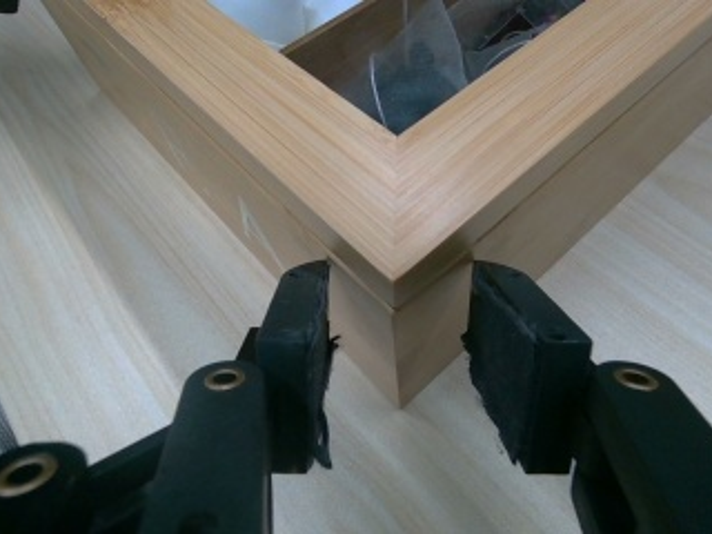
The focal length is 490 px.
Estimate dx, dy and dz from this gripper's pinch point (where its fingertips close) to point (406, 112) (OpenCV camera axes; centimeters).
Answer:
(0.6, -5.3, 3.2)

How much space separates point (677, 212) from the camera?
0.601 ft

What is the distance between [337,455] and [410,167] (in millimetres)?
98

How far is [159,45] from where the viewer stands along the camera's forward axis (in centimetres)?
12.3

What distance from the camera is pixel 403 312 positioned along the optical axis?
0.267 feet

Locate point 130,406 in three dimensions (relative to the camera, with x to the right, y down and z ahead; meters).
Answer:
(-0.077, 0.048, 0.165)

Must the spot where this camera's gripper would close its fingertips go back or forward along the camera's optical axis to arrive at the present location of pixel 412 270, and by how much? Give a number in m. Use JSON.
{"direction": "back", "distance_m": 0.027}

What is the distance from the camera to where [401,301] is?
0.253 ft

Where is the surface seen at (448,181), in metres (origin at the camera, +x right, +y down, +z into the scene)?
(0.017, -0.016, 0.092)

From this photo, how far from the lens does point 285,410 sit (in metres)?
0.071

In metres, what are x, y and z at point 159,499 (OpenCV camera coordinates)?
(-0.020, 0.023, 0.048)

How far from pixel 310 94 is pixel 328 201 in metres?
0.027

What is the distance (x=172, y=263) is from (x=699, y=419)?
0.586 feet

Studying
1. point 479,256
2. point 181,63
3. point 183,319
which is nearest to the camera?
point 479,256

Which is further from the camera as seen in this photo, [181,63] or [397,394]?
[397,394]

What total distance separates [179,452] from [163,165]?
19.2cm

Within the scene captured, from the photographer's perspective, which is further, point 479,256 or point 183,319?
point 183,319

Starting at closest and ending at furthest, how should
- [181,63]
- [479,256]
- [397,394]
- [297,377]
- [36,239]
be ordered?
[297,377] → [479,256] → [181,63] → [397,394] → [36,239]

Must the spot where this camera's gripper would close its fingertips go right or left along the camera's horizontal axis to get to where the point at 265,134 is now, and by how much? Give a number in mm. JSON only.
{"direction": "left", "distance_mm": 28}

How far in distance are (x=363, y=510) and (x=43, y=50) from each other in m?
0.303

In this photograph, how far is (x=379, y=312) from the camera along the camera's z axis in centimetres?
8.4

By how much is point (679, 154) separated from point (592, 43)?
4.72 inches

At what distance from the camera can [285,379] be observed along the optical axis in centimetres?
7.0

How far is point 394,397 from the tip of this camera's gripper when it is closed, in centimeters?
4.7

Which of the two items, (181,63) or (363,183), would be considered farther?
(181,63)

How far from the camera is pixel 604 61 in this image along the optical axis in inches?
4.12

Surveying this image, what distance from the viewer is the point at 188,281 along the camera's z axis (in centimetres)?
18.9
